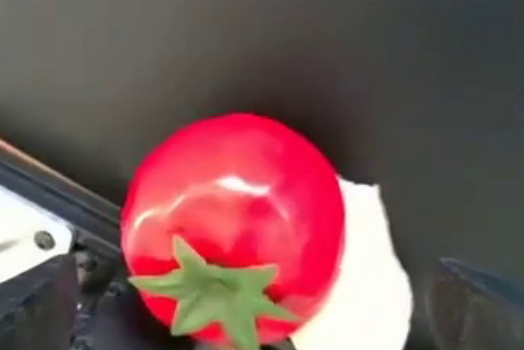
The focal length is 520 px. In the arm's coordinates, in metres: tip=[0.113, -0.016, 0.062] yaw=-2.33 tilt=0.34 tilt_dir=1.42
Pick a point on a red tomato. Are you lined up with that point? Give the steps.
Red tomato: at (235, 199)
Going straight down, the gripper lands at: (257, 215)
Error right in the image ~ -0.006 m
Error up in the image ~ 0.002 m
Image right, in the arm's axes = (cos(yaw), sin(yaw)) = (cos(-2.33), sin(-2.33)) = (-0.688, -0.725)
Image up, in the arm's axes = (-sin(yaw), cos(yaw)) = (0.725, -0.688)
Move = error right * image right + error up * image up = -0.006 * (-0.688, -0.725) + 0.002 * (0.725, -0.688) = (0.006, 0.003) m
New position = tip + move = (0.113, -0.016) + (0.006, 0.003) = (0.119, -0.013) m
Length of the move = sqrt(0.006**2 + 0.003**2) = 0.007 m
Lined up (within 0.02 m)? 0.007 < 0.02, so yes
